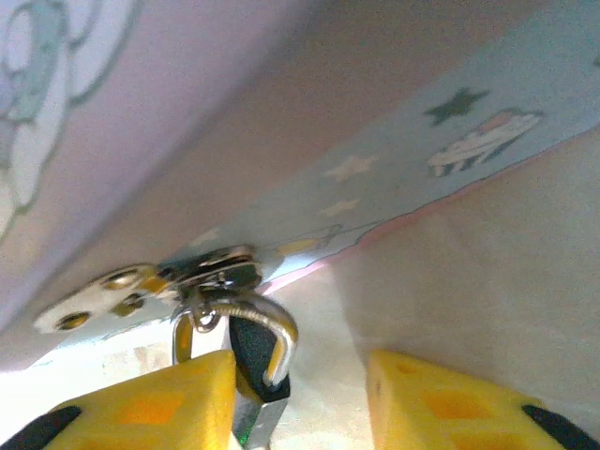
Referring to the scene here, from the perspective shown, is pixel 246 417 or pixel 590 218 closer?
pixel 590 218

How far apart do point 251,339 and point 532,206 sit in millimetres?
71

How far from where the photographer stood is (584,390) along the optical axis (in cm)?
6.8

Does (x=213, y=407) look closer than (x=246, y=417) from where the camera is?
Yes

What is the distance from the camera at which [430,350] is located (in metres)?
0.09

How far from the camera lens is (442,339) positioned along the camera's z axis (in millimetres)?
84

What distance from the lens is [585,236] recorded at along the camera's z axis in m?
0.07

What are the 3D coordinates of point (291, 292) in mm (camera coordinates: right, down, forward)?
(-3, 19, 110)

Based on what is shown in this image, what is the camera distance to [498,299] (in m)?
0.08

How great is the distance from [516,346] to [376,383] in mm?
31

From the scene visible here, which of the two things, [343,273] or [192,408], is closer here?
[192,408]

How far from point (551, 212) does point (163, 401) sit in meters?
0.08

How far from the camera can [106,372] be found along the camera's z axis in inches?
7.03

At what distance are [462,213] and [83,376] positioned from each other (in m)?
0.20

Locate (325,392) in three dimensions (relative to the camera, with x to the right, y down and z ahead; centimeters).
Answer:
(0.7, 4.6, 10.3)

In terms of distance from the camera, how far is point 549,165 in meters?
0.07

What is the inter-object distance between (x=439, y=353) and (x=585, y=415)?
1.08 inches

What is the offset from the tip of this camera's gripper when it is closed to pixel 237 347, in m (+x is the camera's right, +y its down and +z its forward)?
(-0.017, -0.005, 0.001)

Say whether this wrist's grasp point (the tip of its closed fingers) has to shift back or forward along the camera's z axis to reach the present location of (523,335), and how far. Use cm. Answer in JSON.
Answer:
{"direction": "back", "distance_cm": 1.9}

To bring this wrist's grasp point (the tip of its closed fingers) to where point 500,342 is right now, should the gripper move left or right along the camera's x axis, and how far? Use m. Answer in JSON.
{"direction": "right", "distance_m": 0.041}

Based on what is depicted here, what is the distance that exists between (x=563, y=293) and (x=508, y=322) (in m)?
0.01

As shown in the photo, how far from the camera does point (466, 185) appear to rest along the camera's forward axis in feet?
0.25

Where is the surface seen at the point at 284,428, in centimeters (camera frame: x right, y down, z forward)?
(-0.5, 6.1, 11.1)

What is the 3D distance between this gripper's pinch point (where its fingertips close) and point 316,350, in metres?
0.01

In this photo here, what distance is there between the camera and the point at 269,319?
7.6 centimetres
